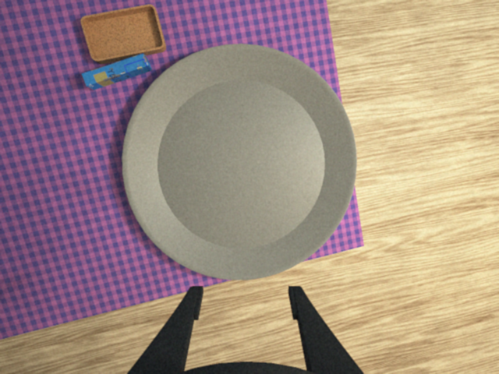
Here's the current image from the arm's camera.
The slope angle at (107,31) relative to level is 0°.
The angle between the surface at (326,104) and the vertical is 66°.
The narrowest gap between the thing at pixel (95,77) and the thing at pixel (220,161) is 0.015m.
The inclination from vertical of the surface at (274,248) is 66°.
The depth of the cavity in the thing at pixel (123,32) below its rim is 0.010m.
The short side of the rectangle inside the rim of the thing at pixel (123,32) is 0.041m.
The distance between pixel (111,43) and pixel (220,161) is 0.171m.
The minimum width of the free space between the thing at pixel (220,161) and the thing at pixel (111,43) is 0.024m.
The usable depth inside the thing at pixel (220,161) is 0.015m.
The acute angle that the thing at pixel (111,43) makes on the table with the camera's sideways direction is 13°.
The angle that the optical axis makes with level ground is 80°.
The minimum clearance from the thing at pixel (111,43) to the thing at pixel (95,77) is 0.004m.
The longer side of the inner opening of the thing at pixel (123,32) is 0.073m.
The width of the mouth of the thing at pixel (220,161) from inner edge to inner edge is 0.265m.
